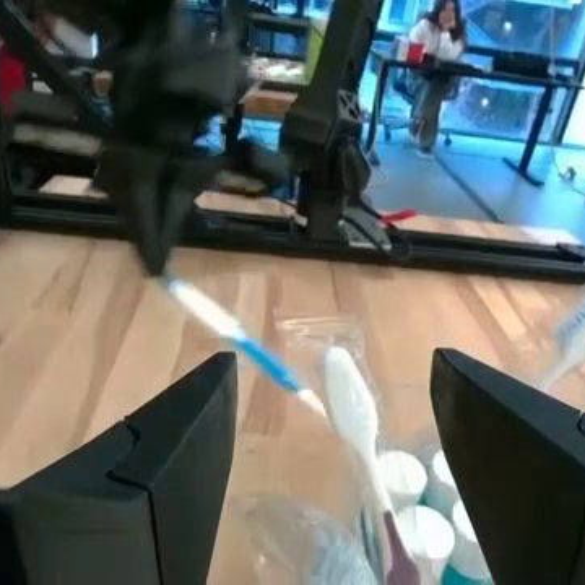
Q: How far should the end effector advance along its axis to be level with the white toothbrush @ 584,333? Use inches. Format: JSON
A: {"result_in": 3.6}
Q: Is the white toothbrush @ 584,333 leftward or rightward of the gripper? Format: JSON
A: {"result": "right"}
